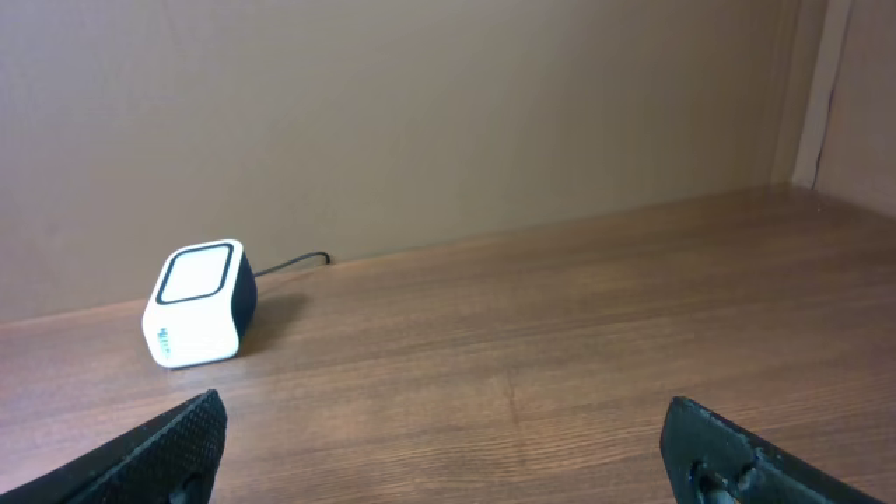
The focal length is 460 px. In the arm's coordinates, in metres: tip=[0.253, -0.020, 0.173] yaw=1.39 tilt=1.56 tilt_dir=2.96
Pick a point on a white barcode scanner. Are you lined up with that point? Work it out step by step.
White barcode scanner: at (200, 308)
Spot straight below the gripper: below the image
Offset right in the image ≈ -0.262 m
Offset up in the image ≈ 0.303 m
Image right, in the arm's axes = (cos(yaw), sin(yaw)) = (cos(1.39), sin(1.39)) = (0.180, 0.984)
Image up, in the arm's axes = (-sin(yaw), cos(yaw)) = (-0.984, 0.180)
Move = offset right * image right + offset up * image up = -0.262 * (0.180, 0.984) + 0.303 * (-0.984, 0.180) = (-0.345, -0.203) m
Target = tip + move = (0.253, -0.020) + (-0.345, -0.203) = (-0.092, -0.223) m
Length of the move = sqrt((-0.345)^2 + (-0.203)^2) = 0.400 m
Lined up (within 0.02 m)? 0.400 >= 0.02, so no
